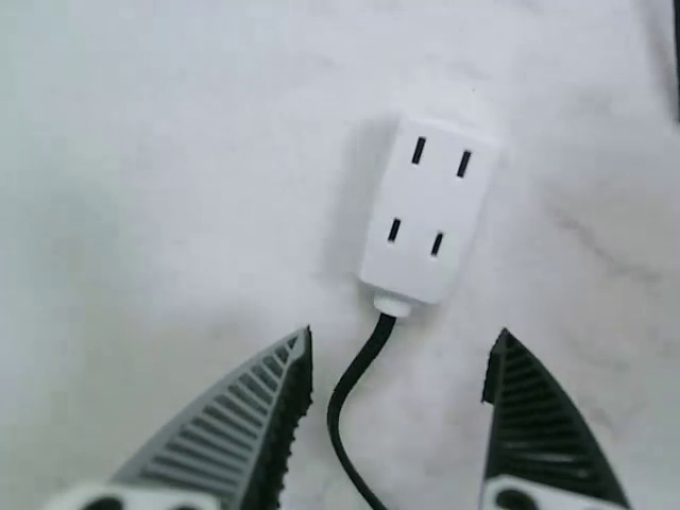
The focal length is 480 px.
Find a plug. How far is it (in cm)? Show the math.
Pixel: (440, 167)
Endpoints: (394, 314), (452, 128)
Apparent size = sqrt((452 - 394)^2 + (314 - 128)^2) = 195 px
Physical size: about 5.5 cm
Depth = focal length * physical size / apparent size = 480 * 5.5 / 195 = 13.5 cm
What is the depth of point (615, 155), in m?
0.129
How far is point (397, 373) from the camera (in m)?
0.156
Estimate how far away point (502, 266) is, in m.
0.142
